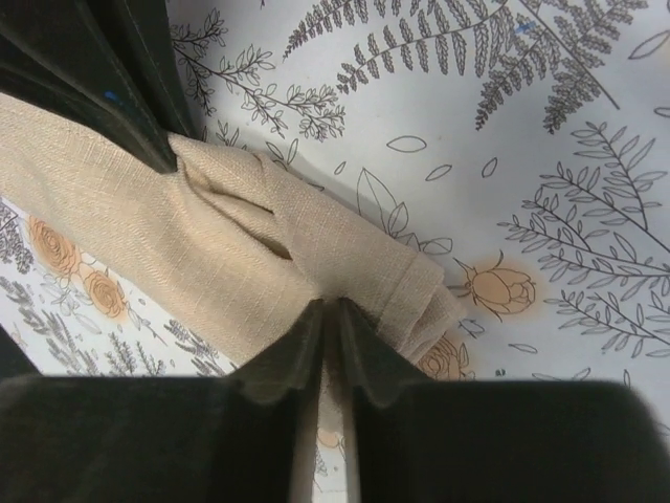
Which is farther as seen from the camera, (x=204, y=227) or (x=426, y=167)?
(x=204, y=227)

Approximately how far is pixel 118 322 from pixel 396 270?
16.8 centimetres

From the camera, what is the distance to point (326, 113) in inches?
5.39

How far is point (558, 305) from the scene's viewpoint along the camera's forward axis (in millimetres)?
127

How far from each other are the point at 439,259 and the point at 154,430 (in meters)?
0.118

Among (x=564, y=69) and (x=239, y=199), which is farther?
(x=239, y=199)

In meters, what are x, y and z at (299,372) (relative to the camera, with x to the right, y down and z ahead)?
(-0.007, 0.024, 0.083)

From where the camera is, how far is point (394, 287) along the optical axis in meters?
0.131

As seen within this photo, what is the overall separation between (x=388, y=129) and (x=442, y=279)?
0.050 meters

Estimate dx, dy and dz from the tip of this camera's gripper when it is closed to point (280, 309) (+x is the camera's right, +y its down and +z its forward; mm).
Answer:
(-19, 0, 0)

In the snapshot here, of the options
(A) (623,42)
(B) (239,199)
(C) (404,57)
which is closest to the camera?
(A) (623,42)

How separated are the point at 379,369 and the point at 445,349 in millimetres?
72

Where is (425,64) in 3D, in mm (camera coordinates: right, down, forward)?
(26, -56, 120)

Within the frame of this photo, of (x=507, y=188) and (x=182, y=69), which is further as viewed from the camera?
(x=182, y=69)

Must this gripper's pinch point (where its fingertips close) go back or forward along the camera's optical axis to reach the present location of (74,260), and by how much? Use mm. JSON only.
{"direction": "forward", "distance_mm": 71}

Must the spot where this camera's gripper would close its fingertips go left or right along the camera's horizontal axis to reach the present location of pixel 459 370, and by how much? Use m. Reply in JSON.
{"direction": "right", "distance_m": 0.046}

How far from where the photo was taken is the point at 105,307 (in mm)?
223

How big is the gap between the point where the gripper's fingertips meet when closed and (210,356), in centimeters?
8.5

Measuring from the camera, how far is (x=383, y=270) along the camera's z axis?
13.2cm

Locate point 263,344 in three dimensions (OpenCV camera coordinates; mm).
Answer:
(-27, 33, 154)

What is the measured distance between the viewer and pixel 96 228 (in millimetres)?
162

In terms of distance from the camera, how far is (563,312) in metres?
0.127

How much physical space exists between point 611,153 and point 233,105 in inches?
4.79

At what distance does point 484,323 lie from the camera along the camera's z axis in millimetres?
139

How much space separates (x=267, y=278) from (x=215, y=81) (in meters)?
0.075

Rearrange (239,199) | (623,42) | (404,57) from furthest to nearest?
1. (239,199)
2. (404,57)
3. (623,42)

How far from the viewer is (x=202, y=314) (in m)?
0.156
